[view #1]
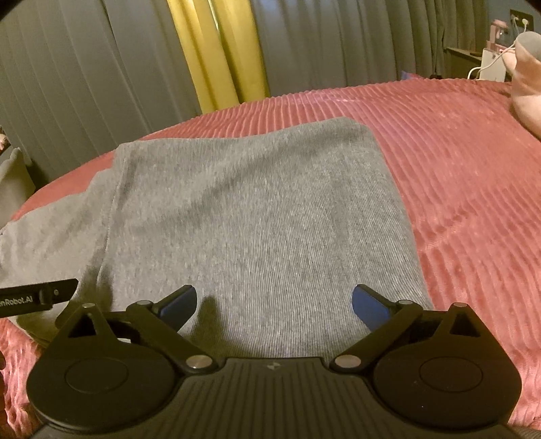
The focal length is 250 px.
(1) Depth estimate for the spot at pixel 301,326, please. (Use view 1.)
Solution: 153 mm
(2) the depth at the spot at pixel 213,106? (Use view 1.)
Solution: 1093 mm
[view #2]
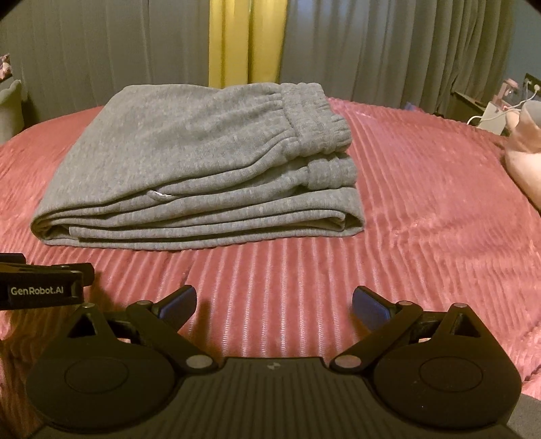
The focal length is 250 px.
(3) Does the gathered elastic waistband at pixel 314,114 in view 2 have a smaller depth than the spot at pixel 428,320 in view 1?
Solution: no
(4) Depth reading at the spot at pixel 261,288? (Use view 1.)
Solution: 177 mm
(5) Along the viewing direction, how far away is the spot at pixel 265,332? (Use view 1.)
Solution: 155 mm
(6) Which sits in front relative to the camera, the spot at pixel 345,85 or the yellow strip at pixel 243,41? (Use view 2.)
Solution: the yellow strip at pixel 243,41
